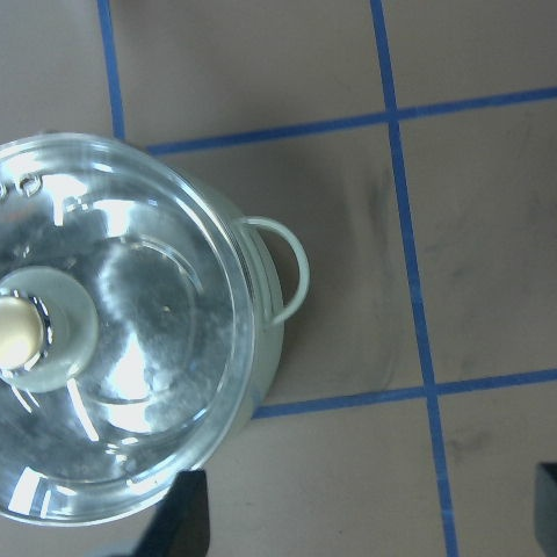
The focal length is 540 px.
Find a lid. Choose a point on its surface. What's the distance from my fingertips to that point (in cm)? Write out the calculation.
Where the fingertips would meet: at (368, 476), depth ≈ 16.0 cm
Lid: at (114, 403), depth ≈ 41.2 cm
Forward = object depth - fingertip depth = 41.2 - 16.0 = 25.2 cm
Right of the fingertips ≈ -17.8 cm
Down from the fingertips ≈ 3.9 cm
Straight-line distance = √(forward² + right² + down²) = √(25.2² + (-17.8)² + 3.9²) = 31.1 cm
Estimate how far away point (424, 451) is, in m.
0.451
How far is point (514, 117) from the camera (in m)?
0.454
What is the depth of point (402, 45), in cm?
45.9
